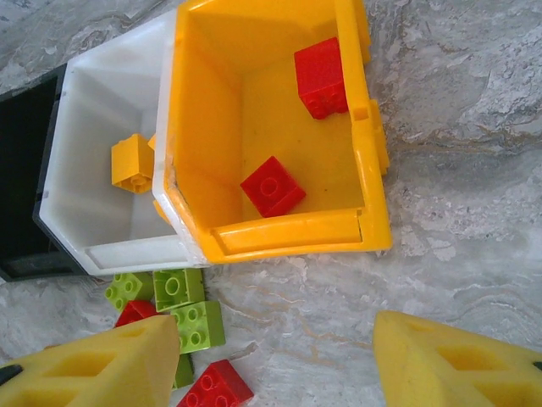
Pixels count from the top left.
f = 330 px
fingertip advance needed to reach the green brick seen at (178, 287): 12.5 centimeters
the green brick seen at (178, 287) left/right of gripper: left
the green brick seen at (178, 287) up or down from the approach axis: down
